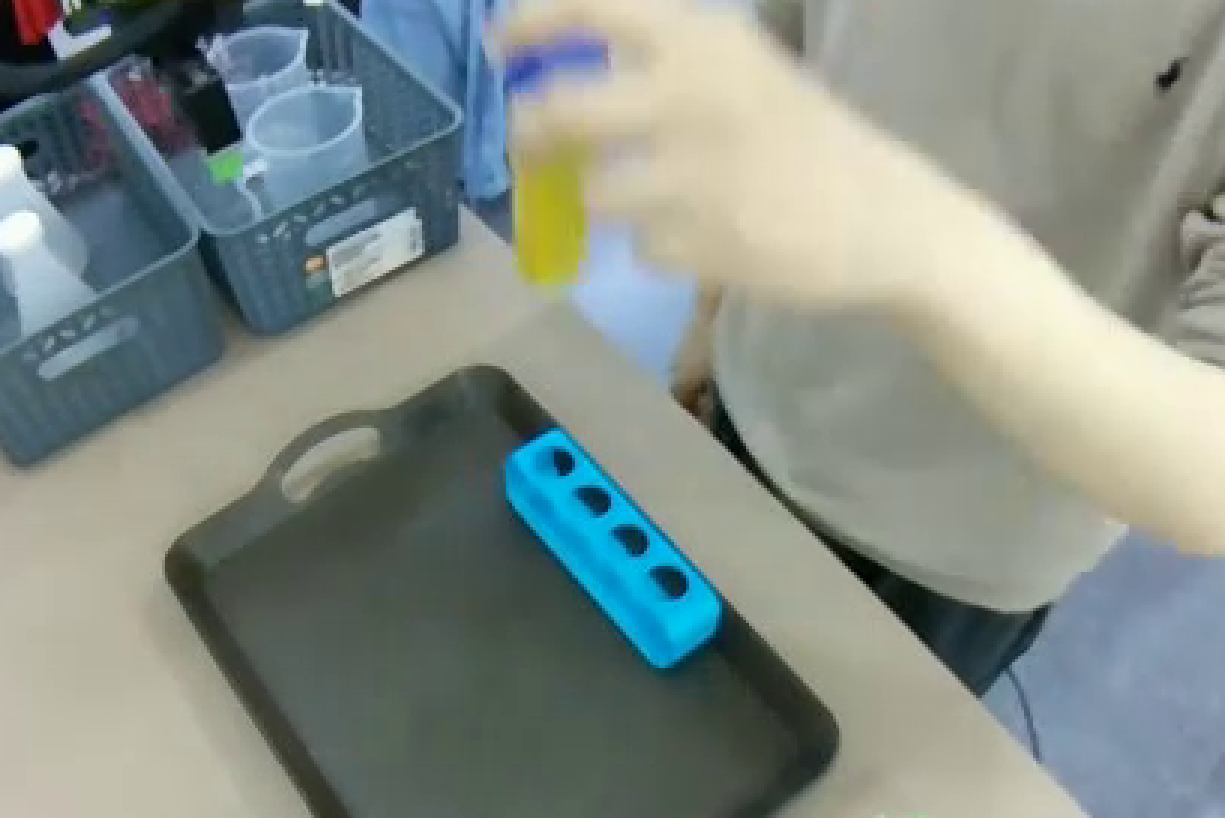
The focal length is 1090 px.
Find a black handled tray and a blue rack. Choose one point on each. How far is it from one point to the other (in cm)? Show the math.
Black handled tray: pixel (468, 735), depth ~ 67.0 cm
Blue rack: pixel (615, 546), depth ~ 67.1 cm
Offset across the image ~ 14.9 cm
Depth offset = 67.1 - 67.0 = 0.1 cm
Distance = sqrt(offset across the image**2 + depth offset**2) = sqrt(14.9**2 + 0.1**2) = 14.9 cm
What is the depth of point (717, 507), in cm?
75.6
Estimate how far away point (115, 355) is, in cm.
76.7
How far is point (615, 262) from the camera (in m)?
2.17
